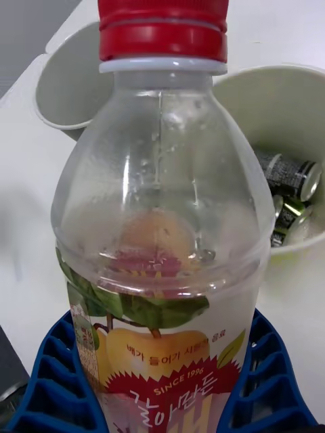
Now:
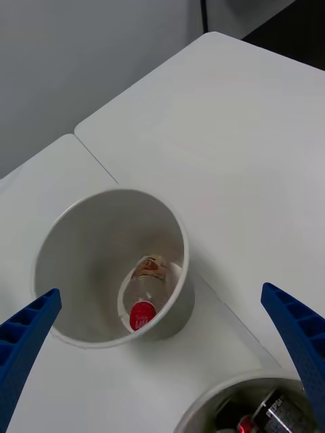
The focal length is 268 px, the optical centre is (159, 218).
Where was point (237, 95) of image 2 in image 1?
out of view
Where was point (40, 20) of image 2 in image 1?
out of view
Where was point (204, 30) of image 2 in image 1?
out of view
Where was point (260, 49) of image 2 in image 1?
out of view
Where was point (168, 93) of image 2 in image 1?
out of view
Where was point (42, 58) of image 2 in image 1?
out of view
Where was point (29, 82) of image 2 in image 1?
out of view
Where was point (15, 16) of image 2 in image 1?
out of view
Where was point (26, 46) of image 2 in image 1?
out of view
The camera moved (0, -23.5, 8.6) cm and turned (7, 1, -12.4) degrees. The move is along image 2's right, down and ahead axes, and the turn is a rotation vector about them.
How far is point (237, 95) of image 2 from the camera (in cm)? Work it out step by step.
Match in image 1: out of view, so can't triangulate
Depth by eye ≈ 72.2 cm
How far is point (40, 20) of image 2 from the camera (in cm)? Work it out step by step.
Match in image 1: out of view, so can't triangulate
Depth by eye ≈ 117.2 cm
